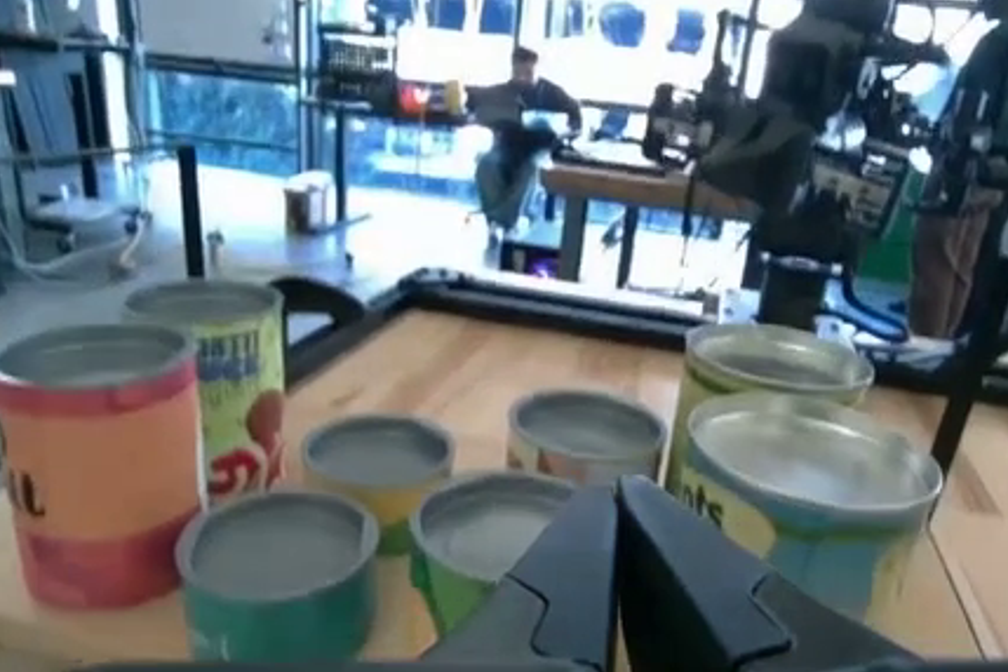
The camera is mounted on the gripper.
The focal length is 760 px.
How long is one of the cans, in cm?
10
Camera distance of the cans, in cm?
24
